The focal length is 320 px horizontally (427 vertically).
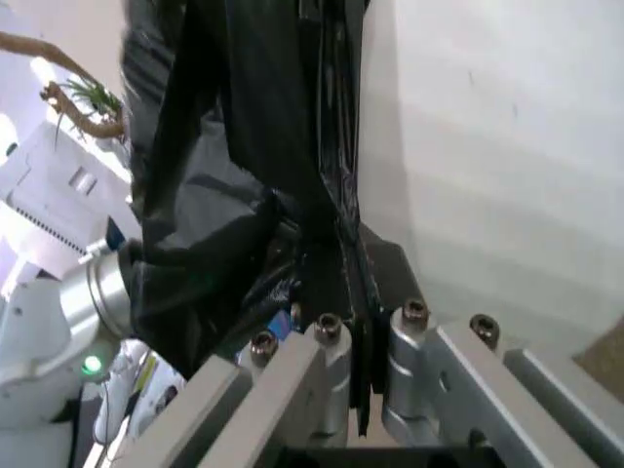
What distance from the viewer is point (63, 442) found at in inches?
12.85

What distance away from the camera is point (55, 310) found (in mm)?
300

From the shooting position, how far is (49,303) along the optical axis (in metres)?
0.300

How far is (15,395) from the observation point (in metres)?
0.286

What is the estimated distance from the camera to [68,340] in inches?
11.74

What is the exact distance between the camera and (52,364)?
292 mm

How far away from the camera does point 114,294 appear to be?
311 millimetres

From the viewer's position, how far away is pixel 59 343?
29.6 cm

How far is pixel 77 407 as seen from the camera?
33.1cm
